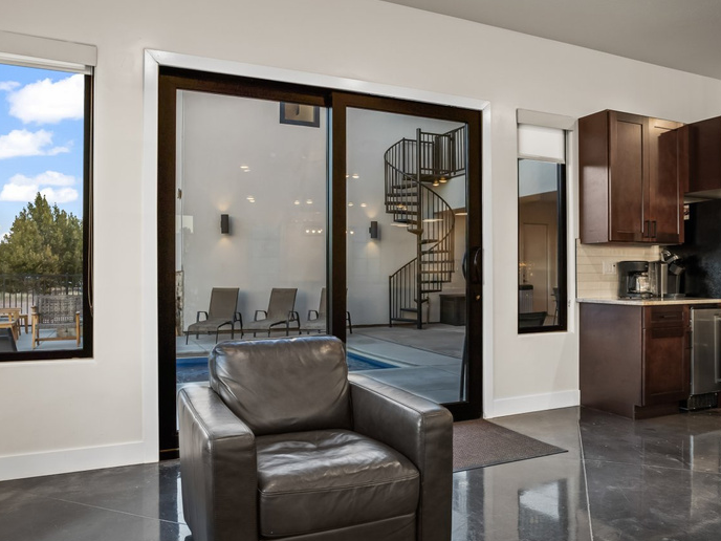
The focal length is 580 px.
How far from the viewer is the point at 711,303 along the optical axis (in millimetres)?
4800

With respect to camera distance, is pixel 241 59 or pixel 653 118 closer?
pixel 241 59

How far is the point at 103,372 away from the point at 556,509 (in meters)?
2.60

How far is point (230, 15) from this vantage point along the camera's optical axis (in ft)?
12.4

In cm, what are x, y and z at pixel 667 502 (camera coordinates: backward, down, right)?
(-283, 114, 151)

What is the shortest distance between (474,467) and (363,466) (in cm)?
157

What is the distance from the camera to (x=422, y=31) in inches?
175

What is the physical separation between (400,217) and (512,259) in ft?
3.44

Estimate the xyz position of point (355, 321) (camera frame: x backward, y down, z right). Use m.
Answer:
(-4.23, 0.37, -0.03)

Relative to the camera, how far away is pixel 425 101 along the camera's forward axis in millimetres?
4435

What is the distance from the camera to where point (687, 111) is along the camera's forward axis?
5.69 metres

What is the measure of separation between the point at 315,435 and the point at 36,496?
1.60m

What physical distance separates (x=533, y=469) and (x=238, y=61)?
3.13 m

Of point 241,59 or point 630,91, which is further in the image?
point 630,91

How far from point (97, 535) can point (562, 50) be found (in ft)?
16.1

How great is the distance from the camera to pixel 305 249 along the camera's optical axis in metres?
4.13

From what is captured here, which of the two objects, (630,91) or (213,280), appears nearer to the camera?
(213,280)

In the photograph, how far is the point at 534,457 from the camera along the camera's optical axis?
3547 mm

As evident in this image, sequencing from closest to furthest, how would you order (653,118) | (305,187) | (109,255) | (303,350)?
(303,350) < (109,255) < (305,187) < (653,118)

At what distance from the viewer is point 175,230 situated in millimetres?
3716

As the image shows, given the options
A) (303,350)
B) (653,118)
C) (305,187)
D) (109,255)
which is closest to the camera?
(303,350)

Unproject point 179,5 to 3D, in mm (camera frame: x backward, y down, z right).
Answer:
(-3659, -1664, -1136)

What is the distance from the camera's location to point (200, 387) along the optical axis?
2.55 m
